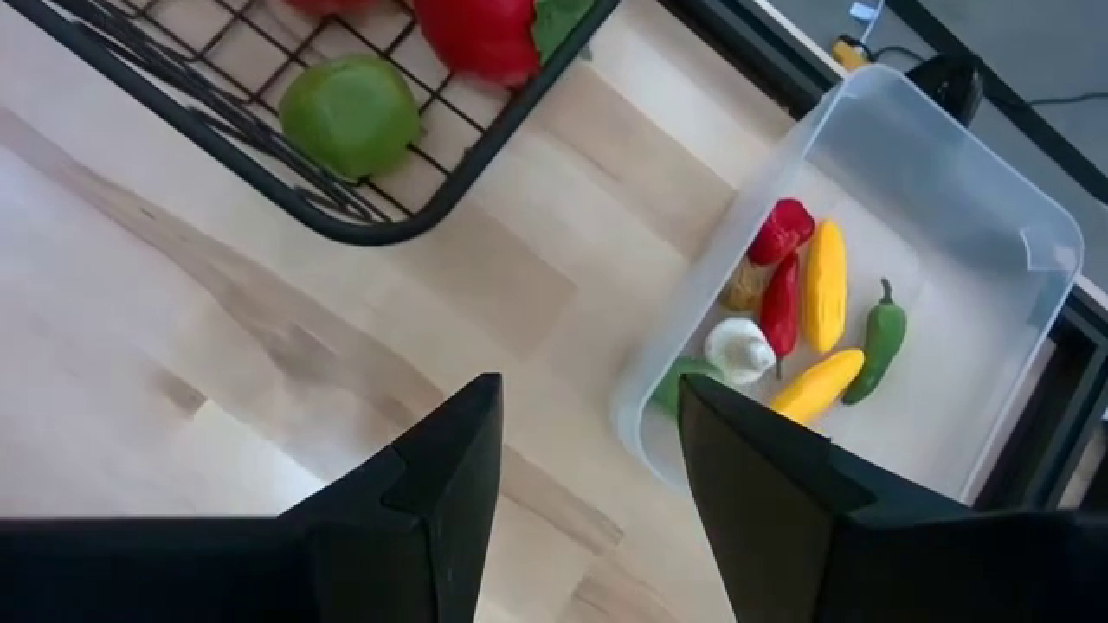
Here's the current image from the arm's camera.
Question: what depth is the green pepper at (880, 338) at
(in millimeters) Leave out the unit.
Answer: 270

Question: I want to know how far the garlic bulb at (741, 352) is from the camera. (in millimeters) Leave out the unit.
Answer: 248

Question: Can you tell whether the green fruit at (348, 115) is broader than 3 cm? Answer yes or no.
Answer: Yes

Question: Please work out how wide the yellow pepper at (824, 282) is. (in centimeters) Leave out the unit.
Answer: 2.1

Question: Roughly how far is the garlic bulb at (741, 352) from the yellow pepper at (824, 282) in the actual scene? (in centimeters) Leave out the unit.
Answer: 5.7

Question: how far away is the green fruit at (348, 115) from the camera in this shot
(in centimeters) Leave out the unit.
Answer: 20.8

